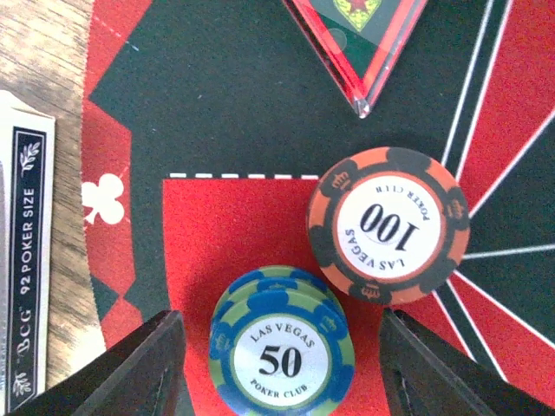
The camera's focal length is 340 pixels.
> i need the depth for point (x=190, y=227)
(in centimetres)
about 10.0 centimetres
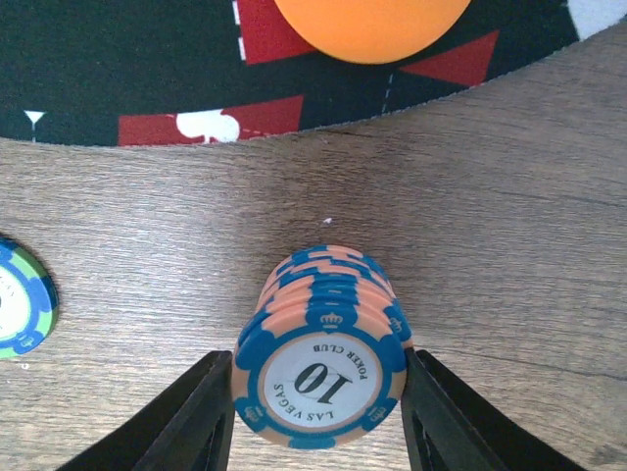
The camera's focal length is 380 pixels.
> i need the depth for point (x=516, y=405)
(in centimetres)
about 12.9 centimetres
